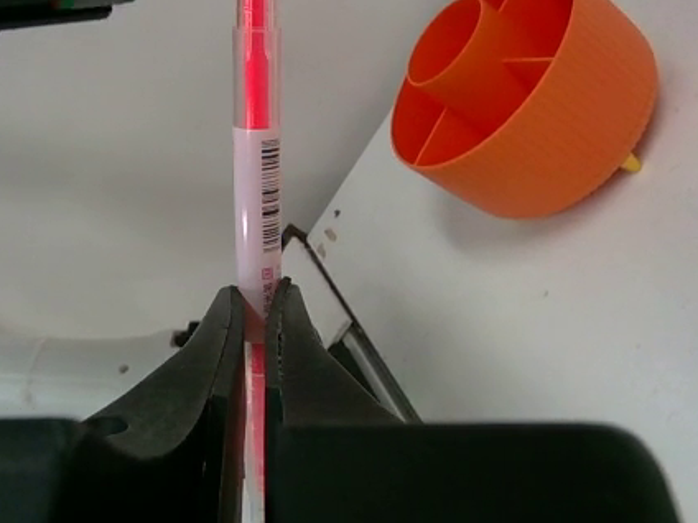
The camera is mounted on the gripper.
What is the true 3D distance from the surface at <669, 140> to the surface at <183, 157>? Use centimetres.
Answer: I get 46.0 centimetres.
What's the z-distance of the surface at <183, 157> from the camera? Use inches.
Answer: Roughly 26.3 inches.
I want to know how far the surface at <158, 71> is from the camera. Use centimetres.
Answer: It's about 62.3 centimetres away.
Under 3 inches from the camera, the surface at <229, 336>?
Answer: No
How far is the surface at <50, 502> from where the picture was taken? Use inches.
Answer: The camera is 1.2 inches from the surface at <50, 502>.
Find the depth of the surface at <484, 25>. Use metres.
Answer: Approximately 0.360 metres.
